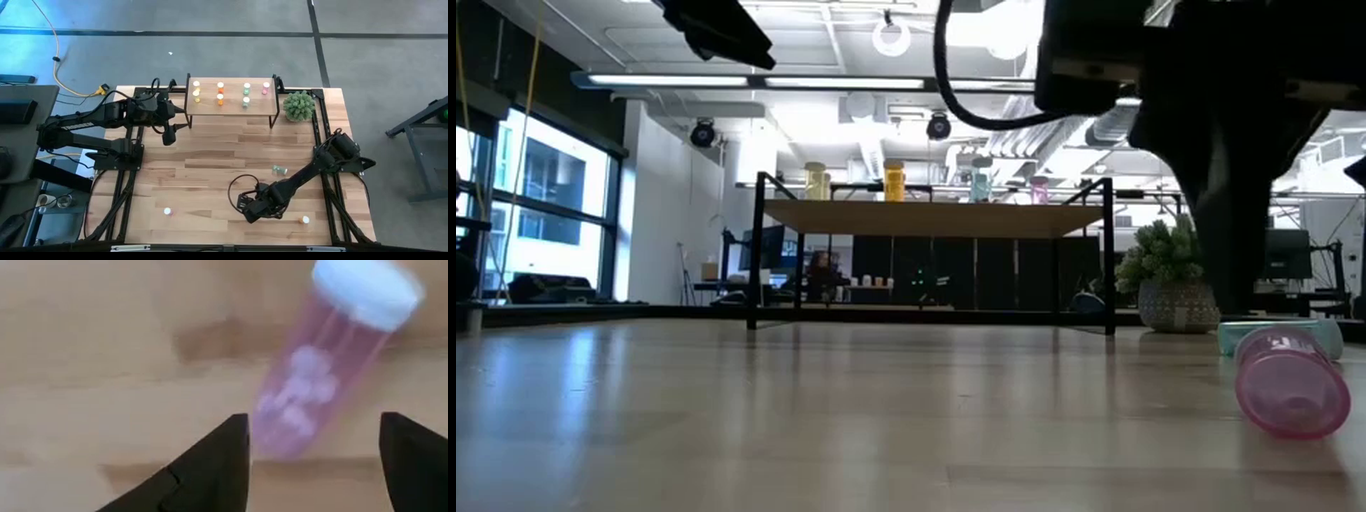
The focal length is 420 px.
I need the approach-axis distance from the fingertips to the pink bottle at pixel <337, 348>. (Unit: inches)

0.7 inches.

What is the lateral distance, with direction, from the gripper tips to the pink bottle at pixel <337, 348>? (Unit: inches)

Right: 0.2 inches.

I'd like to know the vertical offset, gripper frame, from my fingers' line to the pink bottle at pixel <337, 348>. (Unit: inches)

Up: 0.6 inches.

